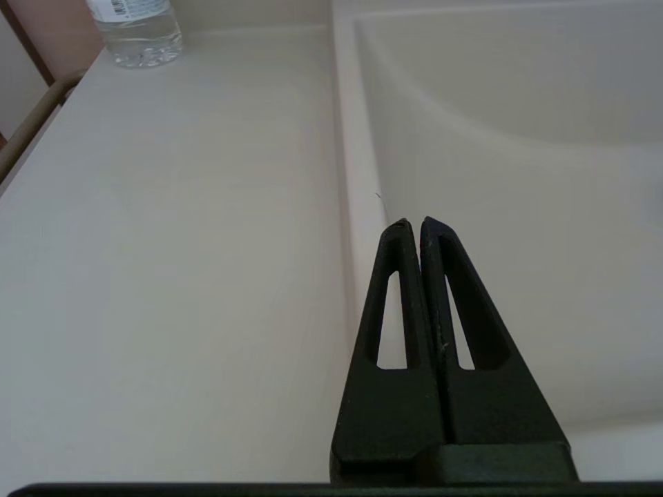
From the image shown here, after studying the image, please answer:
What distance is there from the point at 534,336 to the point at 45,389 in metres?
0.27

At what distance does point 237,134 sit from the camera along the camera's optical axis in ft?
1.12

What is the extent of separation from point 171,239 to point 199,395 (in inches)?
4.14

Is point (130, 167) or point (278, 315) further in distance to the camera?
point (130, 167)

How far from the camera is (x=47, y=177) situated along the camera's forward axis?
1.082 feet

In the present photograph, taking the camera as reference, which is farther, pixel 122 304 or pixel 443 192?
pixel 443 192

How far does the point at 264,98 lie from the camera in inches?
14.71

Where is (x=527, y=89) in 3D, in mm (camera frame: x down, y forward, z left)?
(-135, 366, -167)

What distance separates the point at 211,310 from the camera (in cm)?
24.0

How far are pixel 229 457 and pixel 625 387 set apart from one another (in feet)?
0.75

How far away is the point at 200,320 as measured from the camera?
23.6 centimetres

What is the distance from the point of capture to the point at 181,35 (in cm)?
46.5

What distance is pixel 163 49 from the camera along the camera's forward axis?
0.42m

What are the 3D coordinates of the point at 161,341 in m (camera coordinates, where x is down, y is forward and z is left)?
(0.046, 0.230, 0.083)

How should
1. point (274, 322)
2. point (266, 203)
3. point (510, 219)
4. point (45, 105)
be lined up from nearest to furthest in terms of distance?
point (274, 322) < point (266, 203) < point (510, 219) < point (45, 105)

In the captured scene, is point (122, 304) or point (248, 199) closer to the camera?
point (122, 304)

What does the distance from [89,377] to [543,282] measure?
27.9 cm

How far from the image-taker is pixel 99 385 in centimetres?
21.8

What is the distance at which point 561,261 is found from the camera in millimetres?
316

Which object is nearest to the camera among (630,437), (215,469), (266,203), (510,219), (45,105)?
(630,437)

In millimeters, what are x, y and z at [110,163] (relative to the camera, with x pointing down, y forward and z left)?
(-60, 333, 155)

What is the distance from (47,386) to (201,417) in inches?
3.07

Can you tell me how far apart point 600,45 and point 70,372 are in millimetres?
427
